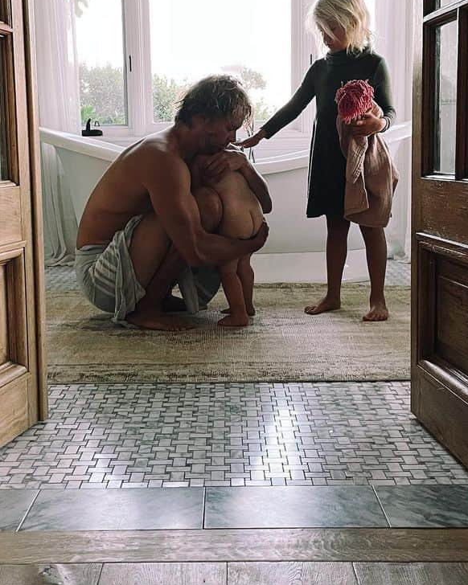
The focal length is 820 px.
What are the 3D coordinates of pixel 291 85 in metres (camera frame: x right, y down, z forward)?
(0.37, -1.35, 5.31)

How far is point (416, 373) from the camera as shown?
2.06m

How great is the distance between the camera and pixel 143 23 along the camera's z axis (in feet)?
17.1

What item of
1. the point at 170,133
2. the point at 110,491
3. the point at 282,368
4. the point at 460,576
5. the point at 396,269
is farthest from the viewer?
the point at 396,269

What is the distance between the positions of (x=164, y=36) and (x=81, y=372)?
334cm

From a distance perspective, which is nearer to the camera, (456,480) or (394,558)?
(394,558)

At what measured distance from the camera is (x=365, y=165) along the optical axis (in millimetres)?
3245

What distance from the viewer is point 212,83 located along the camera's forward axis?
295 centimetres

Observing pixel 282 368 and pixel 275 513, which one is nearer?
pixel 275 513

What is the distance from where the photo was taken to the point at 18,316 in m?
1.96

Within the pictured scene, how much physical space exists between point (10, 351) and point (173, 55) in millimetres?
3732

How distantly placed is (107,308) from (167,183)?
1.95ft

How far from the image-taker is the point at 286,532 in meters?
1.47

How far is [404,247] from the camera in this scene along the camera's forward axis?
17.2 ft

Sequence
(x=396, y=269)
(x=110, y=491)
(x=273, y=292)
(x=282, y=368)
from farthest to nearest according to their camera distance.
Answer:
(x=396, y=269), (x=273, y=292), (x=282, y=368), (x=110, y=491)

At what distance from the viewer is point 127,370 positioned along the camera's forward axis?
2542 mm

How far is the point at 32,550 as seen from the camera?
141 centimetres

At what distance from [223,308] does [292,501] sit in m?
1.92

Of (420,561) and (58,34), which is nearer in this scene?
(420,561)

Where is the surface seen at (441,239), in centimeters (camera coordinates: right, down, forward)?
(46, -12, 185)

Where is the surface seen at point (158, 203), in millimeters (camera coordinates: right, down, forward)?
(-274, -321, 2949)

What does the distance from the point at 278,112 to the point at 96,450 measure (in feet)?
7.00

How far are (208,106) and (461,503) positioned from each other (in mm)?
1810
